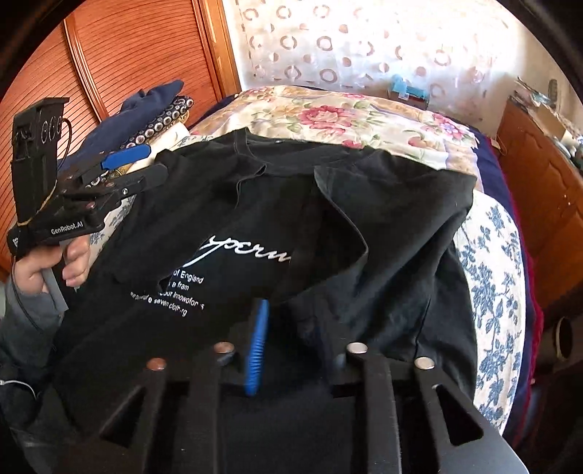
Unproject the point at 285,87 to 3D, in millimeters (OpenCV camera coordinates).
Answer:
(-43, -931, 1088)

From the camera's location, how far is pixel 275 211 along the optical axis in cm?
19.4

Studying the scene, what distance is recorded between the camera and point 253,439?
0.294 feet

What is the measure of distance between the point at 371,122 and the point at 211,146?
776mm

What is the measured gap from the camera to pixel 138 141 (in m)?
0.30

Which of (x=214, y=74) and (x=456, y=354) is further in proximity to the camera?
(x=214, y=74)

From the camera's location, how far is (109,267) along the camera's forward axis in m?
0.17

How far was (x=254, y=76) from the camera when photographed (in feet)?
5.30

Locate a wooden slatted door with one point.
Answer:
(128, 55)

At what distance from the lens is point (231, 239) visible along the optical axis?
18.1cm

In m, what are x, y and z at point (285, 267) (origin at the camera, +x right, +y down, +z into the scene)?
(-0.006, 0.015, 0.163)

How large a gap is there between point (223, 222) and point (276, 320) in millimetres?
103

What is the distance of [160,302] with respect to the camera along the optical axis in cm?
15.1

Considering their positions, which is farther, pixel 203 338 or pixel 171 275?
pixel 171 275

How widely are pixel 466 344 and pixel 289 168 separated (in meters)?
0.22

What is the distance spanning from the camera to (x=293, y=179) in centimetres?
21.4

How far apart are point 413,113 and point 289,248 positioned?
109.9cm

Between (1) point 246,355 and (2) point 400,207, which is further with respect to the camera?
(2) point 400,207
